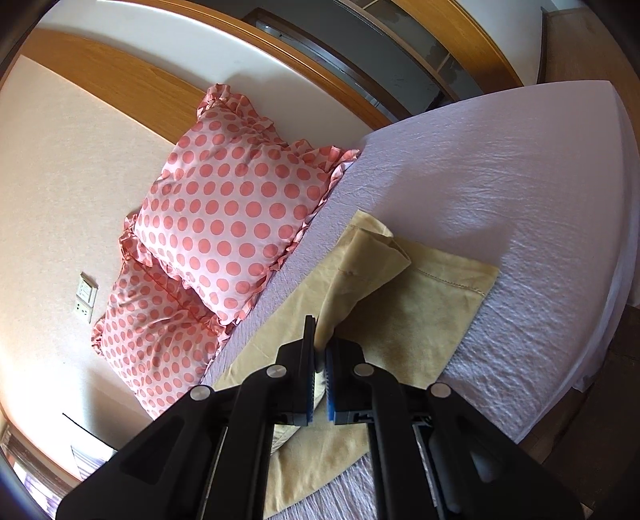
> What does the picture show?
A black two-fingered gripper is pinching a tan piece of fabric on a bed with a pale lavender cover and two pink ruffled pillows.
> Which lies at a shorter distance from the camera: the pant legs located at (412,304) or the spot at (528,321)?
spot at (528,321)
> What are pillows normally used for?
Resting the head
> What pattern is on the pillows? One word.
Dots
